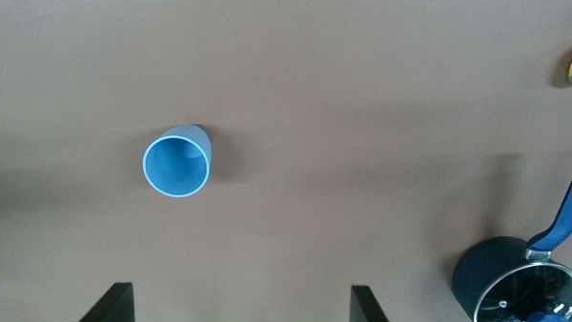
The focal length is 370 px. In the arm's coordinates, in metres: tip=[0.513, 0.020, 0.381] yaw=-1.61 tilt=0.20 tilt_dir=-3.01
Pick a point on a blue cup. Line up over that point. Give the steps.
Blue cup: at (177, 158)
Going straight down, the gripper lands at: (250, 119)
Gap right in the image ~ -0.105 m
Gap up in the image ~ -0.051 m
Image right, in the arm's axes = (cos(yaw), sin(yaw)) = (cos(-1.61), sin(-1.61)) = (-0.039, -0.999)
Image up, in the arm's axes = (-sin(yaw), cos(yaw)) = (0.999, -0.039)
Move = gap right * image right + gap up * image up = -0.105 * (-0.039, -0.999) + (-0.051) * (0.999, -0.039) = (-0.047, 0.107) m
New position = tip + move = (0.513, 0.020) + (-0.047, 0.107) = (0.466, 0.127) m
Length of the move = sqrt((-0.047)**2 + 0.107**2) = 0.117 m
Lined up already (within 0.02 m)? 0.117 >= 0.02, so no
